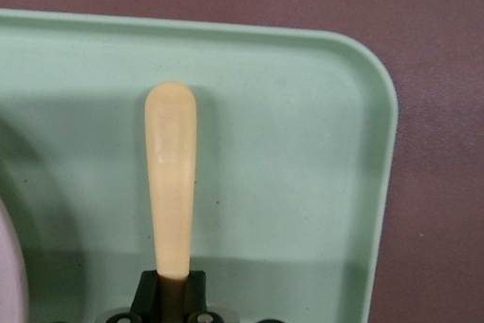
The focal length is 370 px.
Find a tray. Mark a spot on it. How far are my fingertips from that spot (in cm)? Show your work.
Where the fingertips would meet: pixel (173, 292), depth ≈ 16.4 cm
Tray: pixel (40, 92), depth ≈ 16.9 cm
Forward = object depth - fingertip depth = 16.9 - 16.4 = 0.5 cm
Right of the fingertips ≈ -6.2 cm
Down from the fingertips ≈ -9.0 cm
Distance = sqrt(forward^2 + right^2 + down^2) = sqrt(0.5^2 + (-6.2)^2 + (-9.0)^2) = 10.9 cm
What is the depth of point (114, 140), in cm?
17.0
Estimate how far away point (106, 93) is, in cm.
16.8
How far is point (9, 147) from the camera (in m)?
0.173
